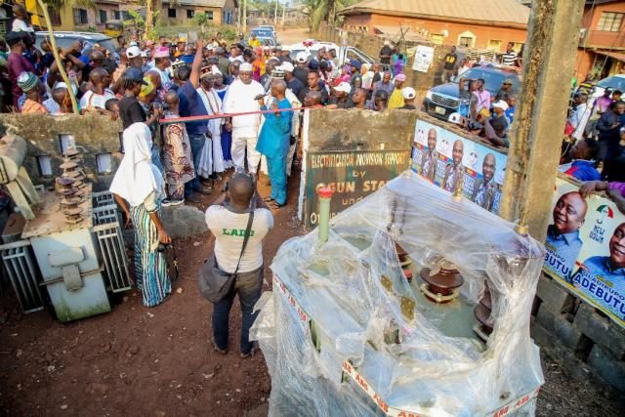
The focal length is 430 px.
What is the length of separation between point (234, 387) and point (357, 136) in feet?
12.2

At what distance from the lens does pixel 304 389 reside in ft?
8.60

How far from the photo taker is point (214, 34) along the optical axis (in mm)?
30531

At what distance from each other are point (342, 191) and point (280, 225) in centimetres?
103

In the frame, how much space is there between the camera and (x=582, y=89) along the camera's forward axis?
12.9m

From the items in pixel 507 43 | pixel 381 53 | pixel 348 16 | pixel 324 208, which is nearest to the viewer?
pixel 324 208

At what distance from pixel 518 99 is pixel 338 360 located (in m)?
2.90

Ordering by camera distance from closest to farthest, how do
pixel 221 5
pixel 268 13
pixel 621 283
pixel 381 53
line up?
pixel 621 283
pixel 381 53
pixel 221 5
pixel 268 13

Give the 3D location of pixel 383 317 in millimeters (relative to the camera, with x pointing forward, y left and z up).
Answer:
(1929, -316, -488)

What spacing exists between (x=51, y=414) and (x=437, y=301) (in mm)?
3089

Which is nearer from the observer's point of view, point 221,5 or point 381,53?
point 381,53

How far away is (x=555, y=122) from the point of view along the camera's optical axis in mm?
3633

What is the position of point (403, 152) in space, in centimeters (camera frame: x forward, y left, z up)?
(633, -134, 82)

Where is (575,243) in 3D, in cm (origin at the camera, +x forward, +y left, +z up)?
(386, -235, -31)

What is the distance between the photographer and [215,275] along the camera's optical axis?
3.47 m

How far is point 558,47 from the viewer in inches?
133

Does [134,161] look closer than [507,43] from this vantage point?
Yes

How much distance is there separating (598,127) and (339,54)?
9.91 m

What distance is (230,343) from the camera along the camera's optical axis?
411 centimetres

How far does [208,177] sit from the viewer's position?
24.4 ft

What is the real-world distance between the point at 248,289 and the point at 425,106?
10197 mm

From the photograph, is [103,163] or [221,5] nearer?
[103,163]

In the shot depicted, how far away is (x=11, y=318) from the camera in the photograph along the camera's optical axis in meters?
4.28
